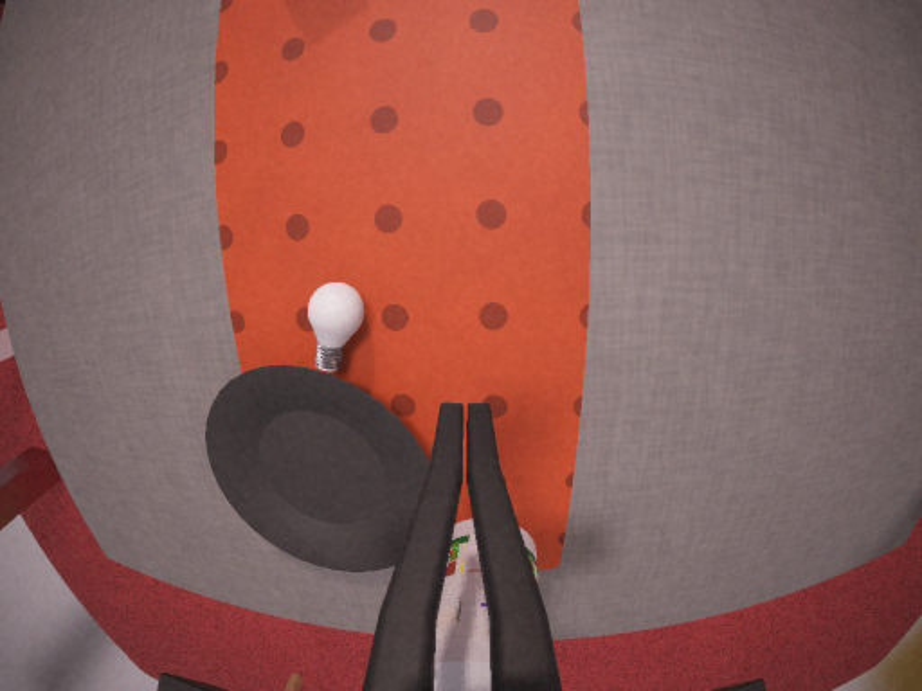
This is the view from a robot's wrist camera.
To center on the bulb @ (334,321), the arm must translate left.
Right now, the plate @ (316,466) is 164 millimeters from the gripper tips.
From the end effector fingertips to pixel (305,177) it is 153 millimeters.
Centering the tool tip on pixel (337,175) calls for a sideways translation of 66 millimeters to the left.
From where the picture was taken, the bulb @ (334,321) is about 187 millimeters away.
Compared with the fingertips, pixel (562,389) sits off to the side by 53 millimeters to the right.
